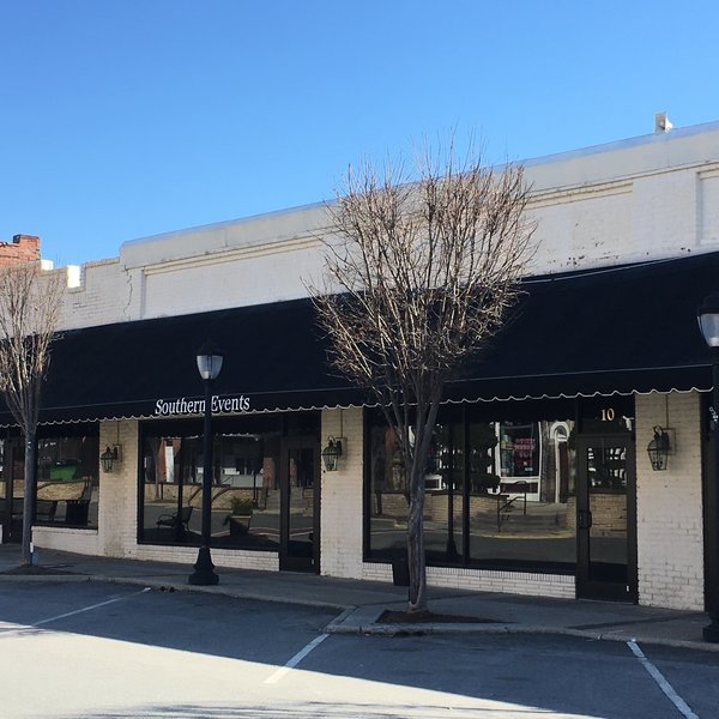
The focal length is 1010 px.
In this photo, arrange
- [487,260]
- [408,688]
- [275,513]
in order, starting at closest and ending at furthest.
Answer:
[408,688], [487,260], [275,513]

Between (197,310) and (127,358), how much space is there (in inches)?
62.5

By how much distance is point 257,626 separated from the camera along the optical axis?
12195mm

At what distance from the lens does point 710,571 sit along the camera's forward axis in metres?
12.6

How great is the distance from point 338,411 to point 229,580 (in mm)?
3221

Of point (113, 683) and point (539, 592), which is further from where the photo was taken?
point (539, 592)

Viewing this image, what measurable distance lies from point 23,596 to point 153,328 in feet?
19.2

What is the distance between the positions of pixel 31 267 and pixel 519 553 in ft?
36.7

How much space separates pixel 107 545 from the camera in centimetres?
2008

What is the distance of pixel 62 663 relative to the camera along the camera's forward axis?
9672 millimetres

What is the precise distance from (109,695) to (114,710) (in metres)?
0.56

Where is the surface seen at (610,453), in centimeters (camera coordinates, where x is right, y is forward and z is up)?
(341, 1379, -128)

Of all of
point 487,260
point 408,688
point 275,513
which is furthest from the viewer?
point 275,513

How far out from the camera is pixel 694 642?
34.6ft

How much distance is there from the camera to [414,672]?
9.34 metres

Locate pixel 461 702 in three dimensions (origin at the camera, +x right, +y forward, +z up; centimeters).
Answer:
(82, 813, -275)

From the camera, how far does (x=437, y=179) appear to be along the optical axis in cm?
1293

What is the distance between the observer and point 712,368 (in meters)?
11.1

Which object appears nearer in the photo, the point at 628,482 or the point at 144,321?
the point at 628,482

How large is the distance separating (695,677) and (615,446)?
194 inches

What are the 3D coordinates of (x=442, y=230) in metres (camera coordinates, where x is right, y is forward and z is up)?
(1.01, 12.34, 1.57)

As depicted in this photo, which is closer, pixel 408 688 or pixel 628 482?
pixel 408 688

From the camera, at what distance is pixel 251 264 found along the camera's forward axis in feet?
60.0
